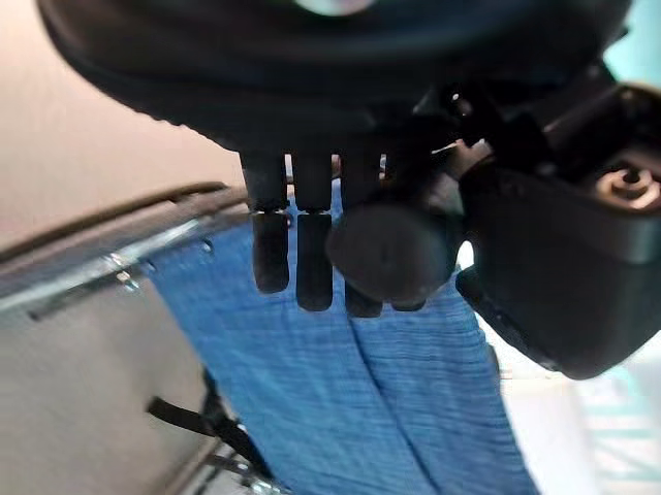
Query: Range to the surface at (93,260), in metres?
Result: 0.272 m
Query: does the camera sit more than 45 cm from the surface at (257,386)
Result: No
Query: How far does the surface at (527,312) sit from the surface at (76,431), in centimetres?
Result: 81.7 cm
